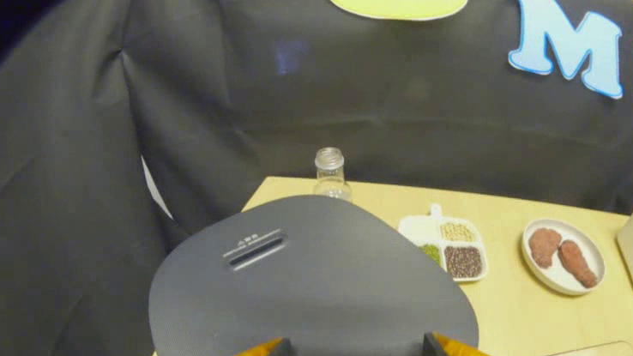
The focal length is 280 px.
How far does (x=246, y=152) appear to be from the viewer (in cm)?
73.9

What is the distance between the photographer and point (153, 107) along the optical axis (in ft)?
2.185

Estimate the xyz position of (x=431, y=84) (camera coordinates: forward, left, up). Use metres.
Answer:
(0.531, -0.237, 0.243)

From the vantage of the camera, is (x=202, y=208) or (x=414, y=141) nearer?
(x=414, y=141)

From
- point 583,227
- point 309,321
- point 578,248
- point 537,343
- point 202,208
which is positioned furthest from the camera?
point 202,208

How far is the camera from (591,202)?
515 mm

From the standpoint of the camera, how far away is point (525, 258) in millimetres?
389

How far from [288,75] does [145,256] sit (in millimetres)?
696

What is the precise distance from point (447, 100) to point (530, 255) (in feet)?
1.338

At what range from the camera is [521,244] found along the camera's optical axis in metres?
0.419

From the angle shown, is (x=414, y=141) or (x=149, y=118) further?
(x=149, y=118)

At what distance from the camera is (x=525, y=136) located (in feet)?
1.691

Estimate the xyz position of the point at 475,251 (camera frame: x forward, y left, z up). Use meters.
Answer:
(0.442, -0.304, -0.152)

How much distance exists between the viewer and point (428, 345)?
0.113 m

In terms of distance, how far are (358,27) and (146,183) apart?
0.722 metres

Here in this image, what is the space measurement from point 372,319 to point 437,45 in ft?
1.917

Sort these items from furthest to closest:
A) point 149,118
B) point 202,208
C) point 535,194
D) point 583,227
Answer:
point 202,208 → point 149,118 → point 535,194 → point 583,227

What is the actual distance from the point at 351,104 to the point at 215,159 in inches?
16.38

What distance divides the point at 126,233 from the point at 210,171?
33.1 cm

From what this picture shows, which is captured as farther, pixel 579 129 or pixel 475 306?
pixel 579 129

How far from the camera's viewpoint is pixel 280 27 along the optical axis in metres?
0.539

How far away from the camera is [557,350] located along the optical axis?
21.5 centimetres

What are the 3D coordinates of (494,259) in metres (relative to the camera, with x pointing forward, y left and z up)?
(0.425, -0.342, -0.168)
